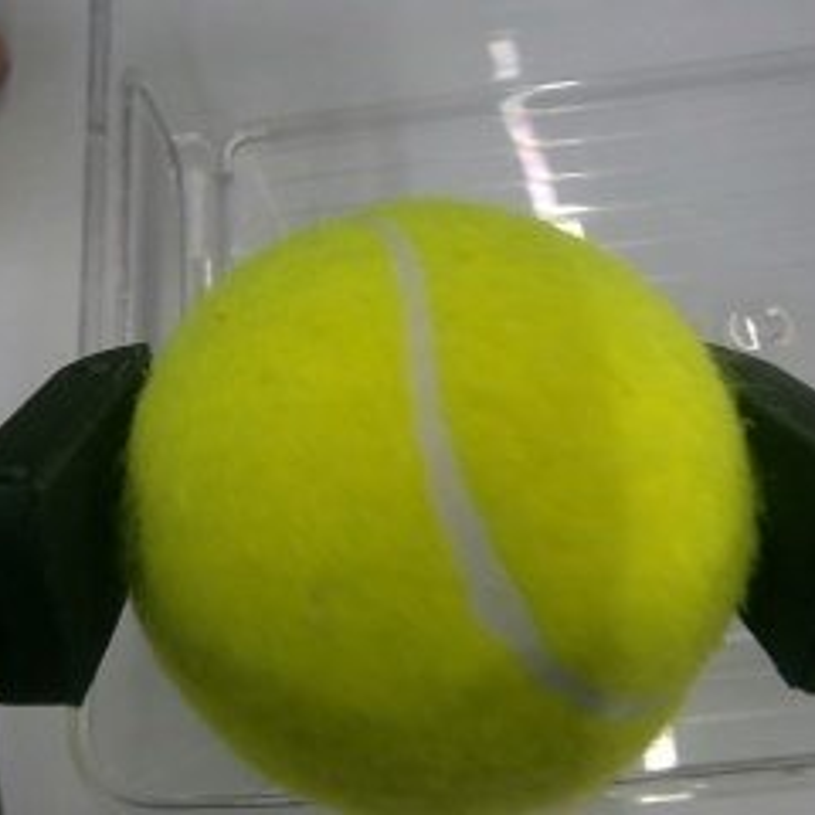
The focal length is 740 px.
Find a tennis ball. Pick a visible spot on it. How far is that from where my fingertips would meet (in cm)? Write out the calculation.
Where the fingertips would meet: pixel (413, 450), depth ≈ 11.2 cm
Tennis ball: pixel (443, 528), depth ≈ 6.3 cm
Forward = object depth - fingertip depth = 6.3 - 11.2 = -4.9 cm
Right of the fingertips ≈ -0.1 cm
Down from the fingertips ≈ 0.4 cm
Total distance = √(forward² + right² + down²) = √((-4.9)² + (-0.1)² + 0.4²) = 4.9 cm
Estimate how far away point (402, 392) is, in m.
0.066
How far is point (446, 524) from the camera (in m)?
0.063
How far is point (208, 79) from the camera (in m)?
0.212
